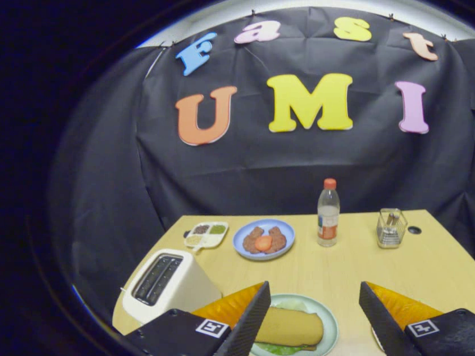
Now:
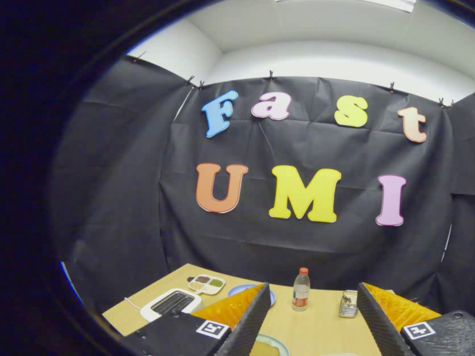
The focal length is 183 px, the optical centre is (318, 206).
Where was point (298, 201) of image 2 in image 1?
[304, 109]
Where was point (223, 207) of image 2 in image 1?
[212, 136]
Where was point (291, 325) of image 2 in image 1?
[324, 269]
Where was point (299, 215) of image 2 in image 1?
[306, 125]
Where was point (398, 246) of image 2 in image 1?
[423, 160]
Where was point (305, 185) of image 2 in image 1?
[310, 91]
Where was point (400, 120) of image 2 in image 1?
[407, 41]
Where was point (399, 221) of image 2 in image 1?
[425, 129]
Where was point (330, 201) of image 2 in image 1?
[343, 105]
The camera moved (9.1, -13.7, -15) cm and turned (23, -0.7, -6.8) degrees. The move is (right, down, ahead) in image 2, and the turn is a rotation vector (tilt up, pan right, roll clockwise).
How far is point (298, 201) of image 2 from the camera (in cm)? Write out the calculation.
Match in image 1: (304, 109)
Lens distortion: too large to triangulate
Estimated depth ≈ 95.1 cm
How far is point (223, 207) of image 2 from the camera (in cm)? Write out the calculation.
Match in image 1: (212, 136)
Lens distortion: too large to triangulate
Estimated depth ≈ 92.1 cm
